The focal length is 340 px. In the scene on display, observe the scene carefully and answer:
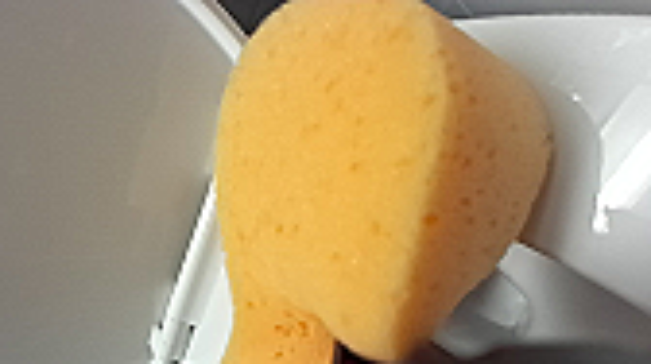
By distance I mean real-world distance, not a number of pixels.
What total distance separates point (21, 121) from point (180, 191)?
0.10m

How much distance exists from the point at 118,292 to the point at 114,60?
0.16 metres

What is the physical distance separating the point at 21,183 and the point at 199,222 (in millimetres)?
104

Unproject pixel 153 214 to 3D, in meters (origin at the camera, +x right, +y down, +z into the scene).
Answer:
(-0.115, 0.021, 0.237)

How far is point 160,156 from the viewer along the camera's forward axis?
226 mm

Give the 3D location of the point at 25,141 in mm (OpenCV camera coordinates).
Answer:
(-164, -25, 189)

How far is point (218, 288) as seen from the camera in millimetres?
244

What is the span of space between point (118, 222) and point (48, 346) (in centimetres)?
10.3

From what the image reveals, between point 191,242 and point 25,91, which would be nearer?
point 25,91

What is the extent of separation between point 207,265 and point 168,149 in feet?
0.29

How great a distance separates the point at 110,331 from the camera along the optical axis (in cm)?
25.2

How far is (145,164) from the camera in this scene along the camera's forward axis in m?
0.22

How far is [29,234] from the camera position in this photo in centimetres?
20.7

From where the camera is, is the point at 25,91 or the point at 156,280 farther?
the point at 156,280

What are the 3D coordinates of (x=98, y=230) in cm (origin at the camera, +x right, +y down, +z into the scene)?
(-14.5, 3.0, 22.5)

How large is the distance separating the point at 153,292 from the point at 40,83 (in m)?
0.16

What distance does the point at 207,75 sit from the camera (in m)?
0.22

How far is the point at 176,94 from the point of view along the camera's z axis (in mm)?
217

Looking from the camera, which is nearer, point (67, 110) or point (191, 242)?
point (67, 110)

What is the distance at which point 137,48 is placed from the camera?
198mm

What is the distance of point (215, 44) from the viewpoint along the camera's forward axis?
21.6cm
